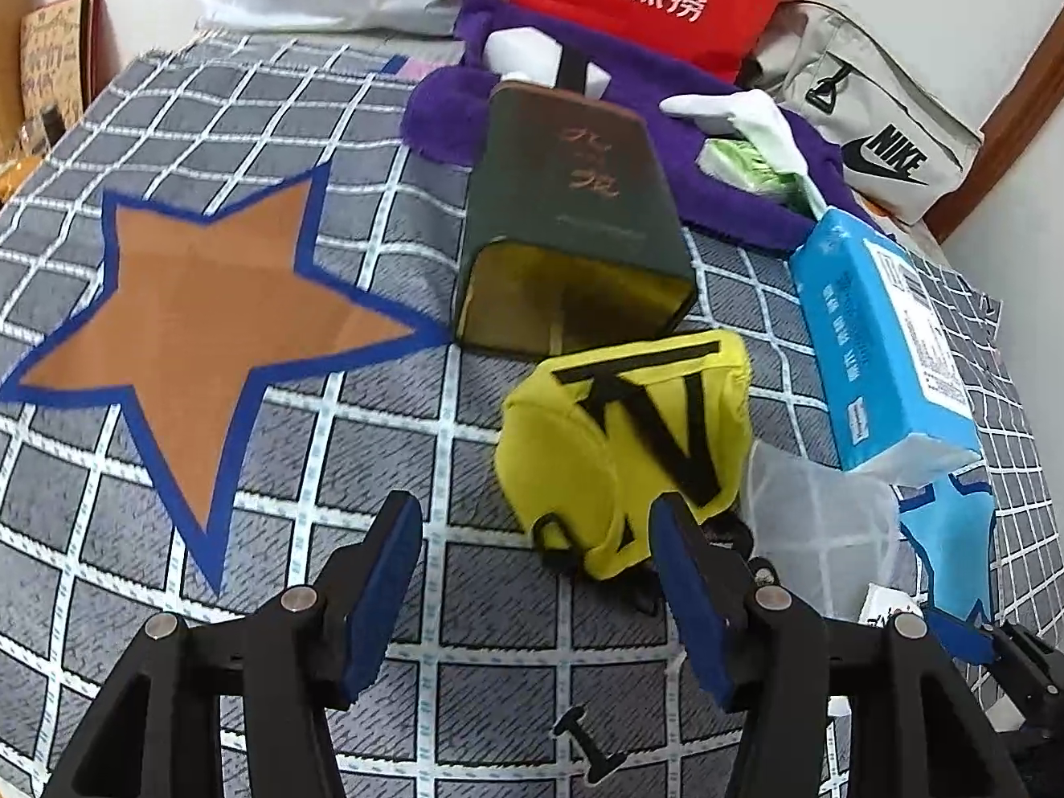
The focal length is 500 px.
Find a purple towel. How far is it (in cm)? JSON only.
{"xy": [742, 202], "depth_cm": 26.0}
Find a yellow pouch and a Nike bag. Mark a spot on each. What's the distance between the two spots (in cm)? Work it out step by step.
Yellow pouch: pixel (624, 437), depth: about 16.2 cm
Nike bag: pixel (880, 139), depth: about 38.3 cm
Gap across the image: about 43.1 cm
Depth gap = 38.3 - 16.2 = 22.1 cm
Straight-line distance = sqrt(gap across the image^2 + depth gap^2) = sqrt(43.1^2 + 22.1^2) = 48.4 cm
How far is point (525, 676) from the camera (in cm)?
13.5
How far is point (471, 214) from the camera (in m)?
0.16
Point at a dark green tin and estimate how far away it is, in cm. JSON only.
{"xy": [575, 219], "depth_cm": 15.6}
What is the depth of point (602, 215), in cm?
16.1
